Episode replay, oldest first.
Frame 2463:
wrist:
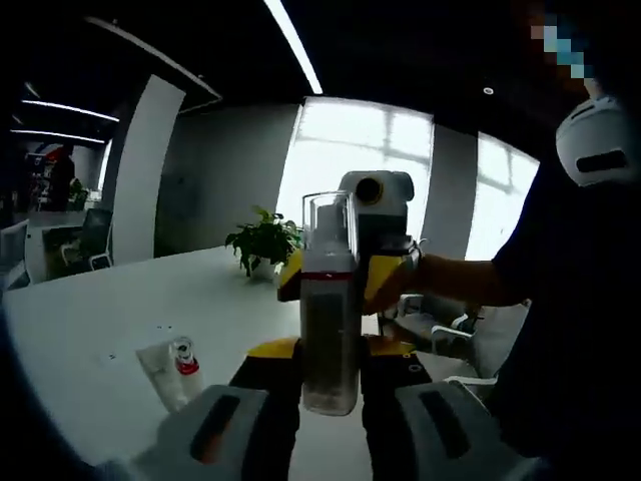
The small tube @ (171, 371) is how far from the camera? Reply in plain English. Approximately 0.21 m.
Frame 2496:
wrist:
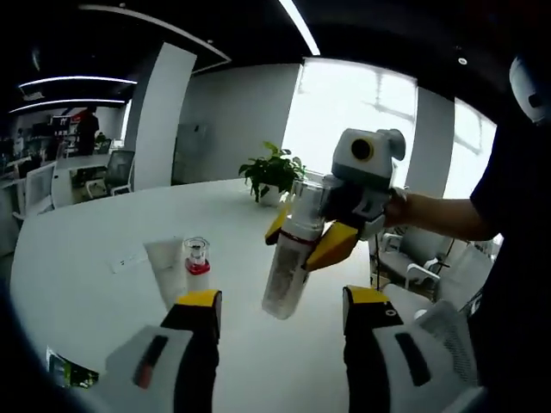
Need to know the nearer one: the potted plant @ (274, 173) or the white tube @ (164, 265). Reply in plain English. The white tube is the nearer one.
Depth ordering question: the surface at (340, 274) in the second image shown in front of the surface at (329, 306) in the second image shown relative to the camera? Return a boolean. false
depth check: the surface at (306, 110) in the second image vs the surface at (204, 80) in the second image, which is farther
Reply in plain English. It's the surface at (204, 80) in the second image.
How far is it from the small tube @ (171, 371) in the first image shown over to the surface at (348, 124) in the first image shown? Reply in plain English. About 2.78 m.
